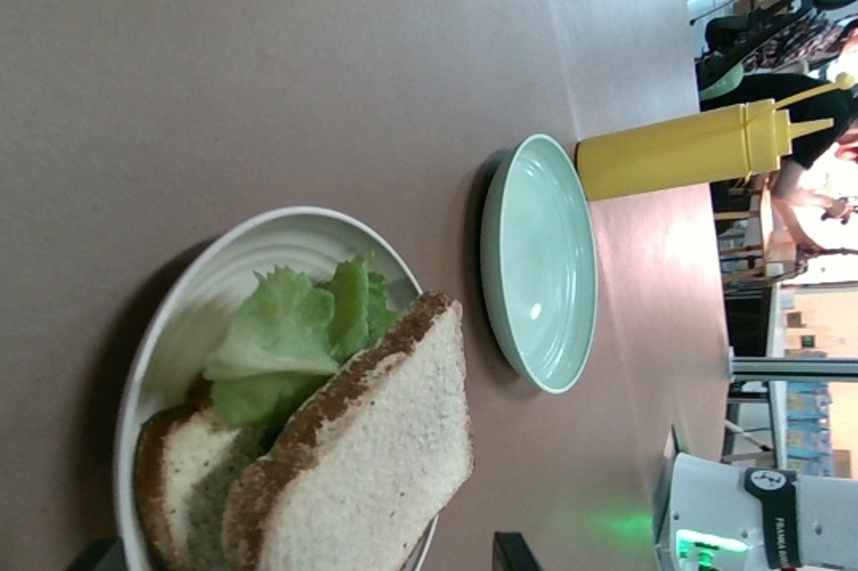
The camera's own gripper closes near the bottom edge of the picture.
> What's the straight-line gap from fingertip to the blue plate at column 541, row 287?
approx. 40.3 cm
